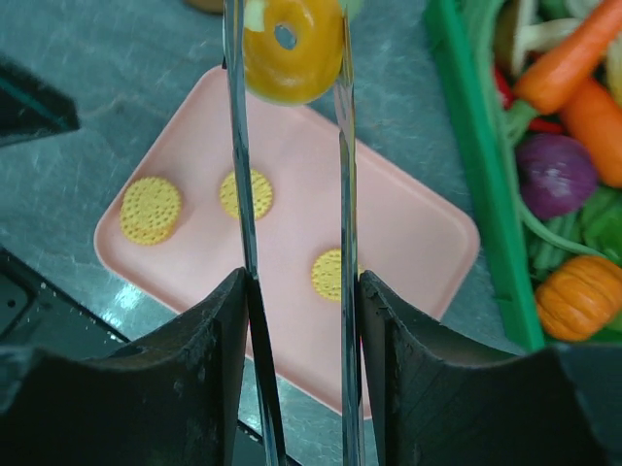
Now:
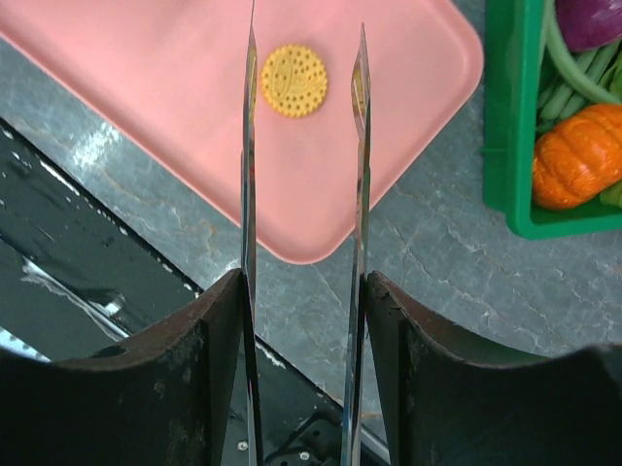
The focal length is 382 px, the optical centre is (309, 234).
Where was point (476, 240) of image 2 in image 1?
hidden
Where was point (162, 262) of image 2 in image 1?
[249, 433]
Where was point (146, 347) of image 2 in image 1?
on the gripper
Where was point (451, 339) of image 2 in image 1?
on the gripper
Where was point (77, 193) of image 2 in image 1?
hidden
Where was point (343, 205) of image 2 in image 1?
hidden
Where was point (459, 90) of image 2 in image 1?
[464, 255]
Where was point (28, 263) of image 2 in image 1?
hidden
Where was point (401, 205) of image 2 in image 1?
hidden
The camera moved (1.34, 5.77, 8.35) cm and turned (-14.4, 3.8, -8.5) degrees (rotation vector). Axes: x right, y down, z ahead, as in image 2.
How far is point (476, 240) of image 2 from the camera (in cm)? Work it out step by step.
Same point in image 1: hidden, so can't triangulate
Depth by eye ≈ 32.6 cm
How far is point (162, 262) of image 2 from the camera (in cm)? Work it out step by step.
Same point in image 1: (249, 433)
Lens distortion: small
With the camera's turn undone = (249, 433) rotated by (14.4, -3.8, 8.5) degrees = (209, 314)
Shift in y = 314 − 262 = 52 px
Pixels from centre = 314 − 234 = 80 px
Depth = (focal length × move down − pixels from centre × move ahead) ÷ shift = (382 × 5.77 − 80 × 8.35) ÷ 52 = (2204.14 − 668) ÷ 52 = 1536.14 ÷ 52 = 29.5 cm
